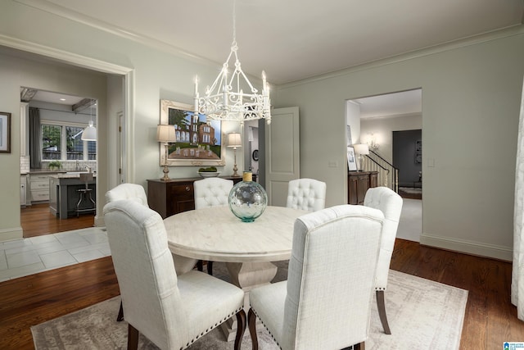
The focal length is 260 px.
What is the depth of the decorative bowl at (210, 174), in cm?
377.1
